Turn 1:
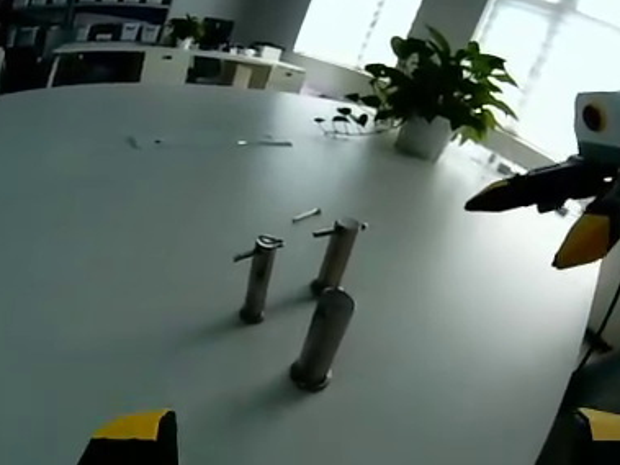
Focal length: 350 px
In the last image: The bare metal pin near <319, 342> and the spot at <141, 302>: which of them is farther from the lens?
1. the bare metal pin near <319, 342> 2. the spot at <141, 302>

2

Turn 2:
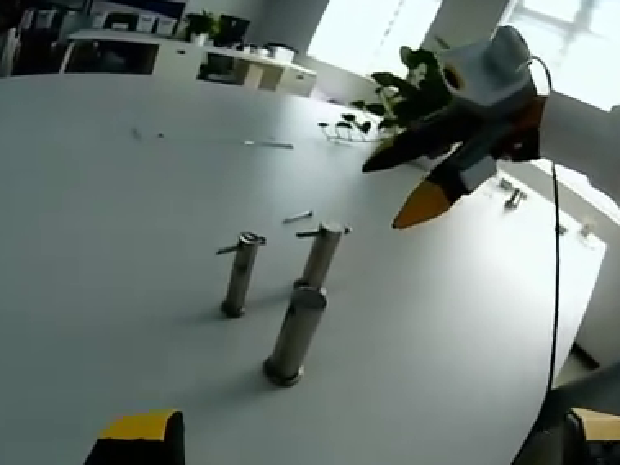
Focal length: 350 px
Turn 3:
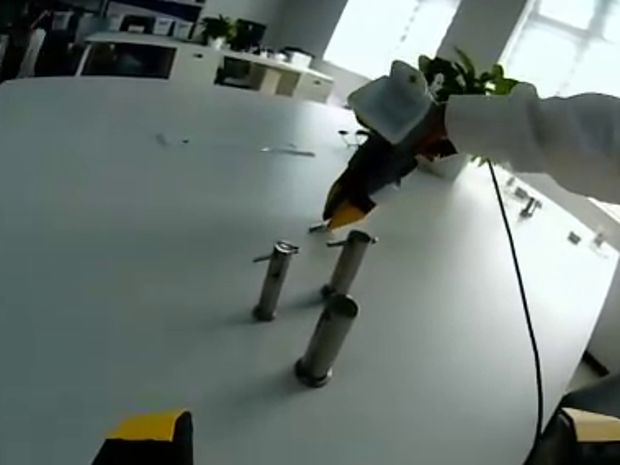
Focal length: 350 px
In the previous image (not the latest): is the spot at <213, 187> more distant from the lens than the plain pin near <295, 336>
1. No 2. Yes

2

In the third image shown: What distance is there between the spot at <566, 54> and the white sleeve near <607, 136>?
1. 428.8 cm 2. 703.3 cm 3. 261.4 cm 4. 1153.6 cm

3

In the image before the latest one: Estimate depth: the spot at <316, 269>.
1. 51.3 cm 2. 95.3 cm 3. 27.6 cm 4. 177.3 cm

3

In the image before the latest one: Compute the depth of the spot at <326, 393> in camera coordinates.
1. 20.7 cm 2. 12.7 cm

1

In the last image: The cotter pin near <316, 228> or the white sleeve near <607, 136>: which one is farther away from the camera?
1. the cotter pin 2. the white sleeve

1

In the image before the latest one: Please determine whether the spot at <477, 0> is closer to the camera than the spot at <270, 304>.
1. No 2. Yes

1

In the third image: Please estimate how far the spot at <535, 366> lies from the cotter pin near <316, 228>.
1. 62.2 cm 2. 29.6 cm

2

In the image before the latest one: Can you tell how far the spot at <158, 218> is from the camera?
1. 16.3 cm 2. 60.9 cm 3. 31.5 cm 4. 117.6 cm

3

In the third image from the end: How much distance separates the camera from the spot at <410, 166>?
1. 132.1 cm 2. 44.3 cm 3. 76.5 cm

3

